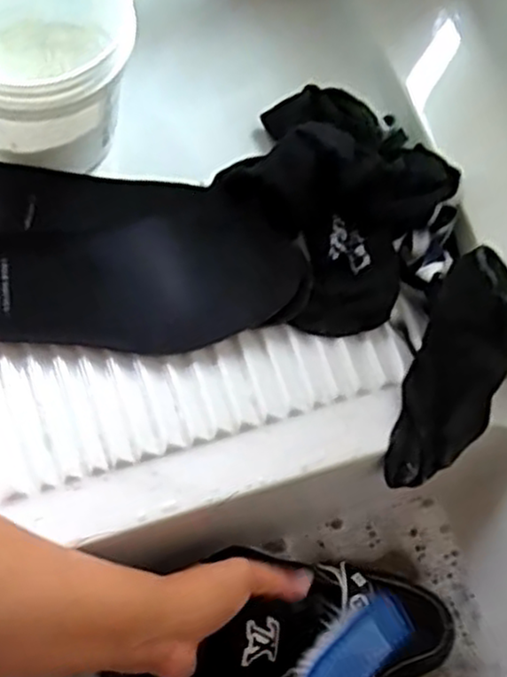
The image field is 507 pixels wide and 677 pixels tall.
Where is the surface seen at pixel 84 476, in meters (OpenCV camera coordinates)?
(-0.105, 0.086, 0.418)

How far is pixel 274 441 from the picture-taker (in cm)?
45.9

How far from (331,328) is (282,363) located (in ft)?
0.128

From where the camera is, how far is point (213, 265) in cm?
47.2

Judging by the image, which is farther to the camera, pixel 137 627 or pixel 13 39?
pixel 13 39

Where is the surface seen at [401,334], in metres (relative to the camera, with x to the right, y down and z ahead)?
(0.096, 0.003, 0.507)

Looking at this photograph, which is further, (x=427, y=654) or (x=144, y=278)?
(x=427, y=654)

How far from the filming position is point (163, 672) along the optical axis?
0.403 m

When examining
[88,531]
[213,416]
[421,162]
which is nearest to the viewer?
[88,531]

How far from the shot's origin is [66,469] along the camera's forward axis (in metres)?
0.418

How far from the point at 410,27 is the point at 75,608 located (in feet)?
1.724

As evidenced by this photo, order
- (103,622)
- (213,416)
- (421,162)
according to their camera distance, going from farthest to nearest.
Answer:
(421,162), (213,416), (103,622)

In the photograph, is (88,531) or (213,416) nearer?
(88,531)

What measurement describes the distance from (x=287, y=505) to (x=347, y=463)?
6.2cm

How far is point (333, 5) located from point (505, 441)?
365mm

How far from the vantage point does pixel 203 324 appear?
46.5 centimetres

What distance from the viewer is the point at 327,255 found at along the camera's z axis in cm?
49.4

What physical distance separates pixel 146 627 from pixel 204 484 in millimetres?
98

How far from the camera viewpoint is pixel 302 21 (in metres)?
0.637

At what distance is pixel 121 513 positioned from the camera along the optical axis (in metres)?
0.418

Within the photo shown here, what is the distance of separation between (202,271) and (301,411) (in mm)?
111

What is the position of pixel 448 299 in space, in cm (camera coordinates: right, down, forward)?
(12.1, -1.9, 49.3)

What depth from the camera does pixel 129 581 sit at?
0.380m
